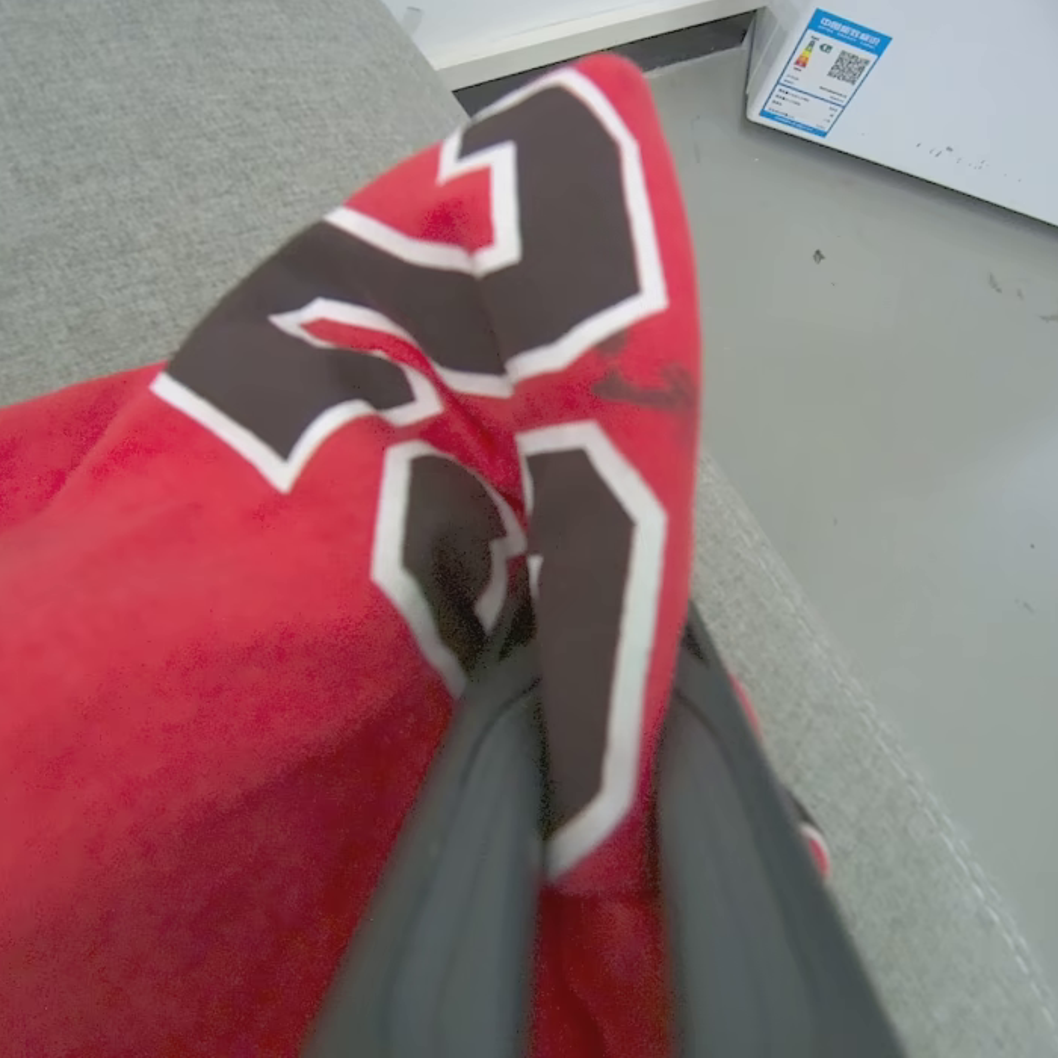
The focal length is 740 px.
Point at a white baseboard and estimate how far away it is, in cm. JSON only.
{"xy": [466, 62], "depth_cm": 56.1}
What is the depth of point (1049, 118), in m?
0.697
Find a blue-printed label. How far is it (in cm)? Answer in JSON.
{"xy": [836, 55], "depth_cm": 67.9}
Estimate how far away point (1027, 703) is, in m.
0.528
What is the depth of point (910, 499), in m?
0.579
